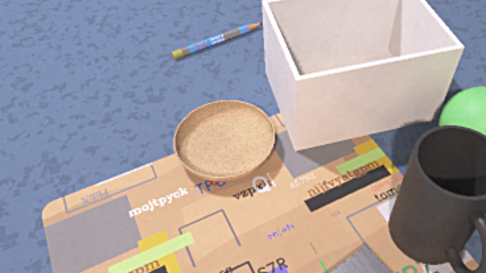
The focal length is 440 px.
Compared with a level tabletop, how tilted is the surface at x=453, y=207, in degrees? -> 90
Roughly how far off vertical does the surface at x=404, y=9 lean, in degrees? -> 0
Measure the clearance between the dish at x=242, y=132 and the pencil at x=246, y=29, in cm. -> 10.9
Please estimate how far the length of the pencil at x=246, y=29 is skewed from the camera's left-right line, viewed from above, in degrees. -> 28
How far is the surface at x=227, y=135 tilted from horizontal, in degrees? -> 0
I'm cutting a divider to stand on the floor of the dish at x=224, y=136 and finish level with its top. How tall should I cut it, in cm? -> 1.6
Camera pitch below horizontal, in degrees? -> 50
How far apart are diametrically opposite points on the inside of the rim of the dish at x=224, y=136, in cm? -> 9.9
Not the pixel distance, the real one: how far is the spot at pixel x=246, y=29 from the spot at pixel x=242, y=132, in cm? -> 17.5
